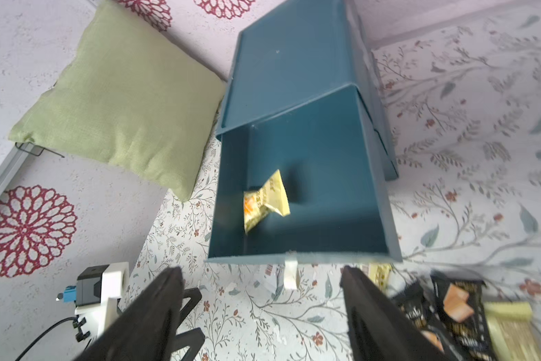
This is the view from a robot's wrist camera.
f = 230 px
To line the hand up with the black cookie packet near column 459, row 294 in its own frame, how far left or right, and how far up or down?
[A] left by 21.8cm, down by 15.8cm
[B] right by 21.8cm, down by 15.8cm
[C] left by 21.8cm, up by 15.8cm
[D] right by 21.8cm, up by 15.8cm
[B] right by 21.8cm, down by 15.8cm

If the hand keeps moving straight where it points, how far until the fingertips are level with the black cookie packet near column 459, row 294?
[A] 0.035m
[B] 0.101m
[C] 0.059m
[B] 0.101m

